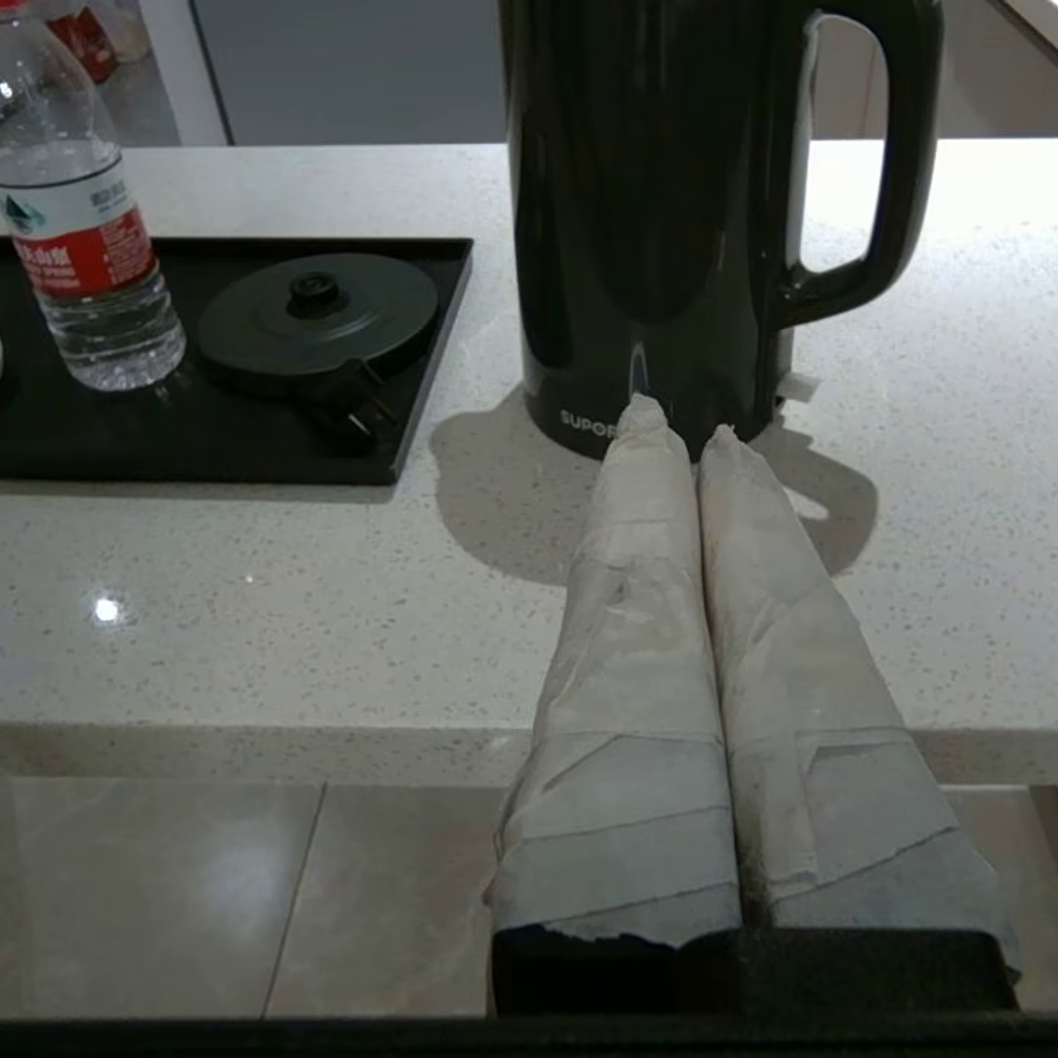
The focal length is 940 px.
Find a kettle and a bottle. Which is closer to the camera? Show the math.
Kettle: pixel (656, 85), depth ≈ 35.0 cm
Bottle: pixel (36, 115), depth ≈ 42.7 cm
Compare the depths: 35.0 < 42.7
Closer to the camera: kettle
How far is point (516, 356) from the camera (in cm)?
54.1
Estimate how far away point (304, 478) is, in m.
0.457
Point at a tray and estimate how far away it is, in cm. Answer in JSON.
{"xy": [178, 431], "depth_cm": 49.0}
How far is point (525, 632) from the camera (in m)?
0.386
